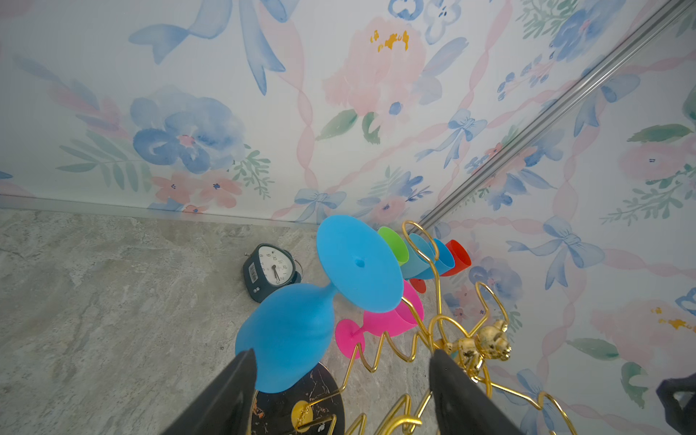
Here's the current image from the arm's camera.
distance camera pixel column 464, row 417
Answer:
2.7 inches
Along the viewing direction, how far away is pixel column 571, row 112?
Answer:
26.4 inches
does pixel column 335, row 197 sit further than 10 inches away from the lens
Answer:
yes
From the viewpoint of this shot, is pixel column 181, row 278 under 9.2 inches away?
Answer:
no
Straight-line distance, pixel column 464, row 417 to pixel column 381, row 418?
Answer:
18.7 inches
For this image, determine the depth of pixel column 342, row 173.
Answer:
22.7 inches
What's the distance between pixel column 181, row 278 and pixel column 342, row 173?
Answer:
14.6 inches
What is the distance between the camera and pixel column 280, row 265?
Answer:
17.7 inches
